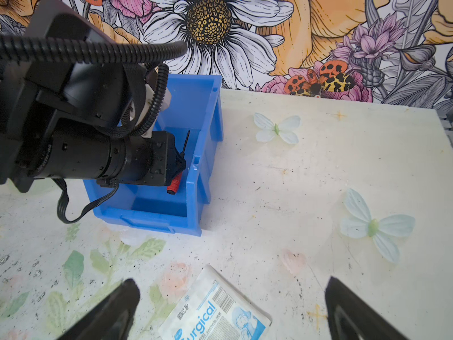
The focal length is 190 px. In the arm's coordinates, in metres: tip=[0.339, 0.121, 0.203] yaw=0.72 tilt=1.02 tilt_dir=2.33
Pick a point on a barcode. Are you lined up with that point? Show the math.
Barcode: pixel (223, 299)
Spot straight below the gripper: (238, 297)
Gap right in the picture ≈ -0.020 m
Gap up in the picture ≈ -0.003 m
Picture right, in the arm's axes = (cos(yaw), sin(yaw)) = (cos(0.72), sin(0.72)) = (0.752, 0.659)
Picture up, in the arm's axes = (-sin(yaw), cos(yaw)) = (-0.659, 0.752)
Move = gap right × picture right + gap up × picture up = -0.020 × (0.752, 0.659) + (-0.003) × (-0.659, 0.752) = (-0.013, -0.015) m
Target = tip + move = (0.339, 0.121) + (-0.013, -0.015) = (0.326, 0.106) m
Distance to move = √((-0.013)² + (-0.015)²) = 0.01985 m
Lined up (within 0.02 m)? 0.01985 < 0.02, so yes
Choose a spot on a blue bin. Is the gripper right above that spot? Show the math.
Blue bin: pixel (166, 207)
Spot straight below the gripper: (238, 297)
Gap right in the picture ≈ -0.120 m
Gap up in the picture ≈ 0.127 m
Picture right, in the arm's axes = (cos(yaw), sin(yaw)) = (cos(0.72), sin(0.72)) = (0.752, 0.659)
Picture up, in the arm's axes = (-sin(yaw), cos(yaw)) = (-0.659, 0.752)
Move = gap right × picture right + gap up × picture up = -0.120 × (0.752, 0.659) + 0.127 × (-0.659, 0.752) = (-0.174, 0.016) m
Target = tip + move = (0.339, 0.121) + (-0.174, 0.016) = (0.165, 0.137) m
Distance to move = √((-0.174)² + 0.016²) = 0.175 m
Lined up (within 0.02 m)? 0.175 ≥ 0.02, so no
